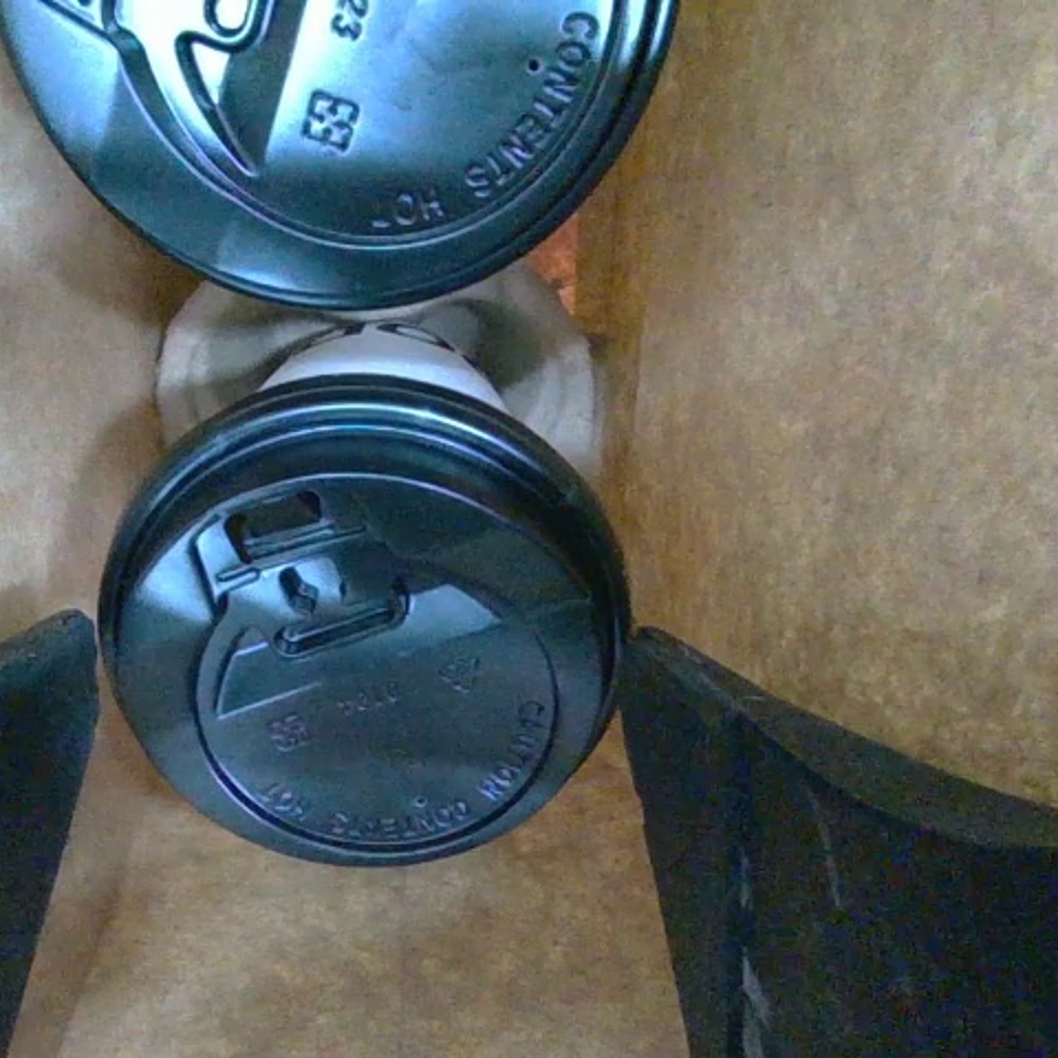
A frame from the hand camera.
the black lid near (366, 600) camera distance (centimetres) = 13.9
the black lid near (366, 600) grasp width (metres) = 0.077
